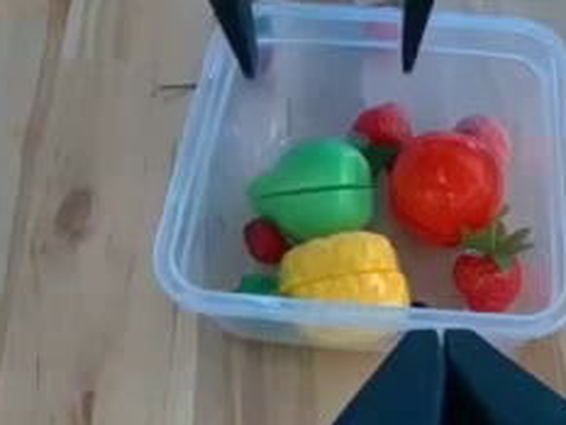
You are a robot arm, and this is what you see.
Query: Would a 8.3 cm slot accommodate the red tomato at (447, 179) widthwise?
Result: Yes
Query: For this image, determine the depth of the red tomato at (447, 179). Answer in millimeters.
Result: Its depth is about 365 mm.
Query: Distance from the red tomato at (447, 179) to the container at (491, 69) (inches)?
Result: About 2.9 in apart.
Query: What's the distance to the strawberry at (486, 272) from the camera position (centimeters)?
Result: Depth: 36.1 cm.
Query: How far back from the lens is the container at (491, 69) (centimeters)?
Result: I'd say 40.2 cm.
